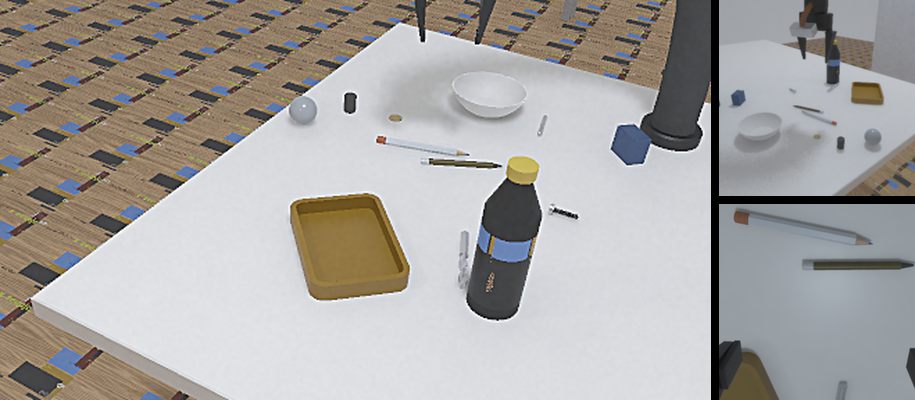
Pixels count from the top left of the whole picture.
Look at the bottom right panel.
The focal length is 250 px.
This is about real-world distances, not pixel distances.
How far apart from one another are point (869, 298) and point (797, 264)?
8.8 cm

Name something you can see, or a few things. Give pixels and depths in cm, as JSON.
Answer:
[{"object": "pen", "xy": [855, 265], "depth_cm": 25.7}, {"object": "pencil", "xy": [798, 228], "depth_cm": 24.1}]

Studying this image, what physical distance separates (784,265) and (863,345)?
13.6 cm

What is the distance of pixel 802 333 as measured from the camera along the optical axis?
0.993 ft

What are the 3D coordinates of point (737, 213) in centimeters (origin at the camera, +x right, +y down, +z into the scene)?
(-7.4, -8.3, 23.7)

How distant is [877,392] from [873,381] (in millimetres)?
22

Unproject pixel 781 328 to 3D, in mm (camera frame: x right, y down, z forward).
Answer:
(-42, 32, 300)

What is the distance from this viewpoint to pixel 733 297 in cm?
28.3

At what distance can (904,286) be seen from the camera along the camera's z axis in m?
0.276

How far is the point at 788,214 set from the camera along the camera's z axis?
9.65 inches

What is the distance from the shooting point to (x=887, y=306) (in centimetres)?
28.7

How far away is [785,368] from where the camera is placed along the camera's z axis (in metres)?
0.325

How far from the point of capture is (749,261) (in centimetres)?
26.6

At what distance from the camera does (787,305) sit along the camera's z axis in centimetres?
28.7
